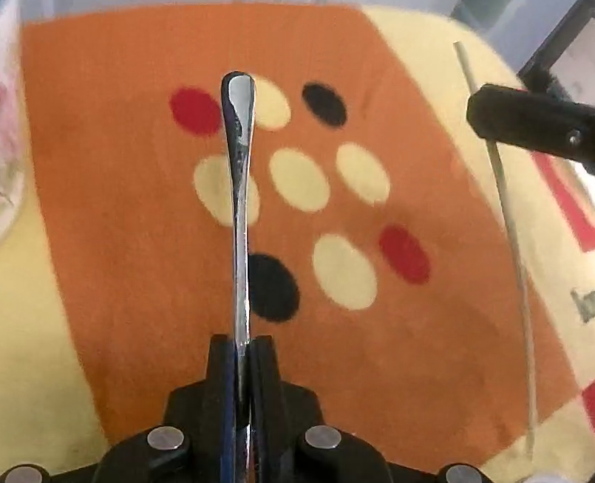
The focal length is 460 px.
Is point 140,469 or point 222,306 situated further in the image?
point 222,306

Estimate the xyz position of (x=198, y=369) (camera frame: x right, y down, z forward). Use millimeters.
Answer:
(-40, 53, 179)

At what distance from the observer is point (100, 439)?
0.152 metres

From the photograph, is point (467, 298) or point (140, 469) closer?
point (140, 469)

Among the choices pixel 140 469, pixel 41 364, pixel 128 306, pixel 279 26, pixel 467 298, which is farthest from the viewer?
pixel 279 26

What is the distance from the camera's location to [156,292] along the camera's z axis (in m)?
0.187

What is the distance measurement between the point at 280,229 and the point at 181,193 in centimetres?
5.1

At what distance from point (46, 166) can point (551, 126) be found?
0.705 feet

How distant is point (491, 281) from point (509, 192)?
8.1cm

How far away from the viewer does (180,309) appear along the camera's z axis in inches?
7.40

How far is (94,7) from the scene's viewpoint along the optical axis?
22.92 inches

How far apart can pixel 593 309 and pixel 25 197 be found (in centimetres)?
36.8

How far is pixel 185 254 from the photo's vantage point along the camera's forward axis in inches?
7.86

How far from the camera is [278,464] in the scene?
7.5cm

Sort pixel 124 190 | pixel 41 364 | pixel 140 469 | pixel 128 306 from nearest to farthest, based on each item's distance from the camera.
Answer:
pixel 140 469 < pixel 41 364 < pixel 128 306 < pixel 124 190

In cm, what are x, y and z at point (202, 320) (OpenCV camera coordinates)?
(-4.0, 3.4, 18.9)

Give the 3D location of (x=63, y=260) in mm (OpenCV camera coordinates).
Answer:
(-100, 8, 178)

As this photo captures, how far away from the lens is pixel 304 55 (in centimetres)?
29.0

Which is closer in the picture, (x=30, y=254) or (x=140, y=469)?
(x=140, y=469)

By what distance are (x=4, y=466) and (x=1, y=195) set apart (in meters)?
0.109

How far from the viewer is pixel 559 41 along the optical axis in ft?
2.753

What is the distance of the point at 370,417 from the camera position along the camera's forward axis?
194mm

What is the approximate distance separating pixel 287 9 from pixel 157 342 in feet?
0.845
